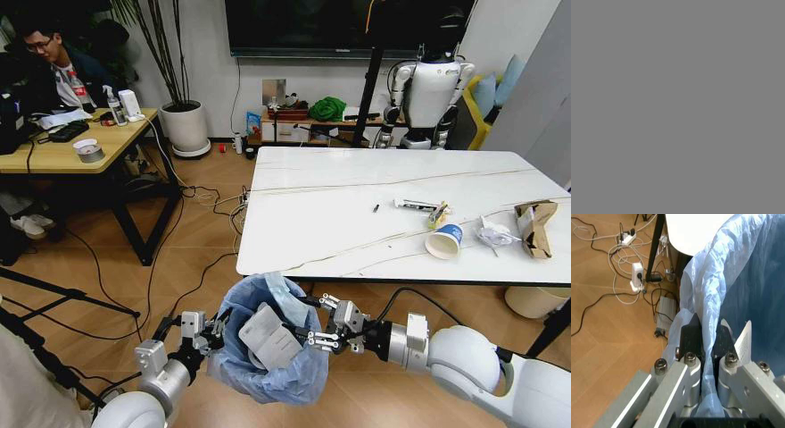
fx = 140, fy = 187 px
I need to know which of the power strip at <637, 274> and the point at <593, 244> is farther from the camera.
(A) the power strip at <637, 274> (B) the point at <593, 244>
B

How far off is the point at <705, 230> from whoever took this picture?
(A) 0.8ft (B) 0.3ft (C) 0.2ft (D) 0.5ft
A

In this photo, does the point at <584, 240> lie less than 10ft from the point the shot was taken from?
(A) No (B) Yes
B

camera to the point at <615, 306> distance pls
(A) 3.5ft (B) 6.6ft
A

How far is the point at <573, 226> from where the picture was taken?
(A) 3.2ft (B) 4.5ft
B

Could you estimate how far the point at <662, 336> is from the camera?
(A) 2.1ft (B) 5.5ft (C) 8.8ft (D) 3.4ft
D

